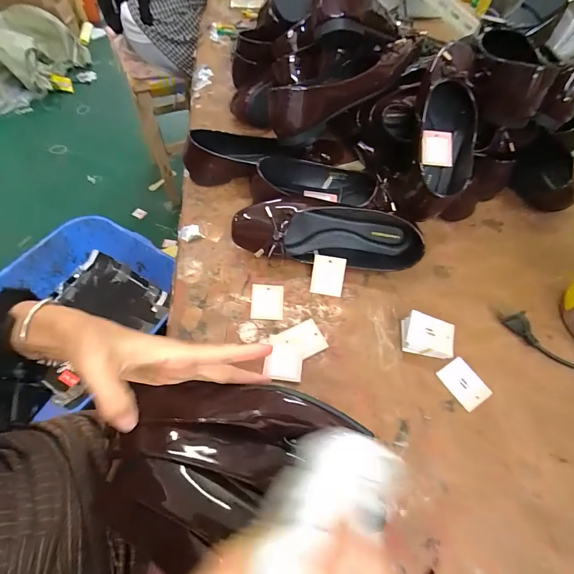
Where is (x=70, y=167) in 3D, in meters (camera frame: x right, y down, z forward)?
(-0.999, -0.552, 1.553)

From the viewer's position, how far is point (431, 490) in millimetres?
329

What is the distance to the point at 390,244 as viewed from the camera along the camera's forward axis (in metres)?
0.46

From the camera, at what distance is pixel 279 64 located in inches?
21.08

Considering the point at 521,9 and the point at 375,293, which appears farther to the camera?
the point at 521,9

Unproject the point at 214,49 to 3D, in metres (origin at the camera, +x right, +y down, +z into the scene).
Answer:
(-0.156, -0.506, 0.718)

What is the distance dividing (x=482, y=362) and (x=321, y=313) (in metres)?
0.20

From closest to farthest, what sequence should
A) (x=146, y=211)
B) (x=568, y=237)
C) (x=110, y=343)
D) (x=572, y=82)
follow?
(x=110, y=343) → (x=572, y=82) → (x=568, y=237) → (x=146, y=211)

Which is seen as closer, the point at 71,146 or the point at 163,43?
the point at 163,43

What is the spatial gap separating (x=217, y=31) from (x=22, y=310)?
2.480 ft

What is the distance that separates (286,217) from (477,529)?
1.235ft

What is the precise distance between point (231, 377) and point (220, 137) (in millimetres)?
383

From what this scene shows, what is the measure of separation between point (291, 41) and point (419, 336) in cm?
49.3

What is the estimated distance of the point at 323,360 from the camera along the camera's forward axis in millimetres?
390

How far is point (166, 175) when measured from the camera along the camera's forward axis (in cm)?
136.6

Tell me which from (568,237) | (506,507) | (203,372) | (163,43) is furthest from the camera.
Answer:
(163,43)

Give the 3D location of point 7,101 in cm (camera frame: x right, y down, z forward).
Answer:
(-143.9, -95.7, 173.5)

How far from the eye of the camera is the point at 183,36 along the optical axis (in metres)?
0.92

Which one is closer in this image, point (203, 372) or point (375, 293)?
point (203, 372)

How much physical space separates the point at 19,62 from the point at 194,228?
1943 millimetres

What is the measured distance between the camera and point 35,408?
27.1 centimetres

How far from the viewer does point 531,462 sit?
34.6 centimetres

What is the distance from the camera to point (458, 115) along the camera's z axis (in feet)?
1.56
